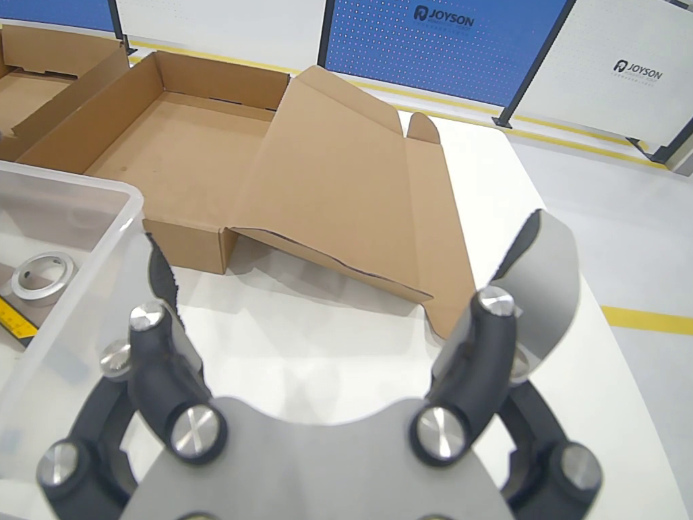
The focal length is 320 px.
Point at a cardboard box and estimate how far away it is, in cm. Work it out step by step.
Location: (323, 180)
Edges: (67, 118), (459, 222)
Size in pixels = √((459 − 67)² + (222 − 118)²) = 406 px
Actual size ≈ 47.9 cm
Depth = focal length × actual size / size in pixels = 320 × 47.9 / 406 = 37.8 cm
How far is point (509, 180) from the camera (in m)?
0.504
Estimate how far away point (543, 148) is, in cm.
221.7
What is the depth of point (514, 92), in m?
2.349
